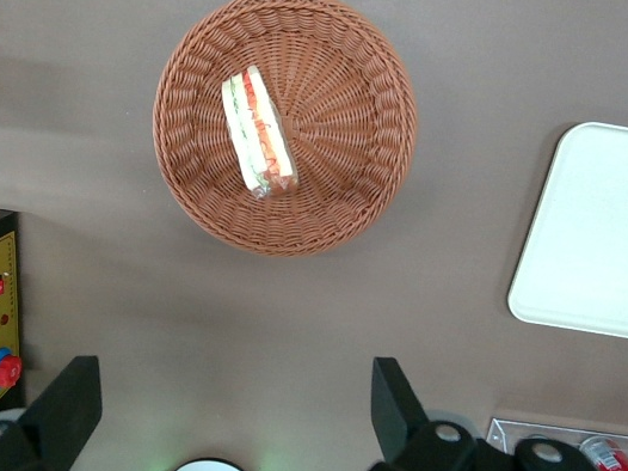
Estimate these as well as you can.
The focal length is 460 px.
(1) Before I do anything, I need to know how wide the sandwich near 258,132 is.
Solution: 0.055 m
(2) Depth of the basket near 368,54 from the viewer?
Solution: 0.501 m
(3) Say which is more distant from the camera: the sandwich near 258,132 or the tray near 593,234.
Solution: The tray
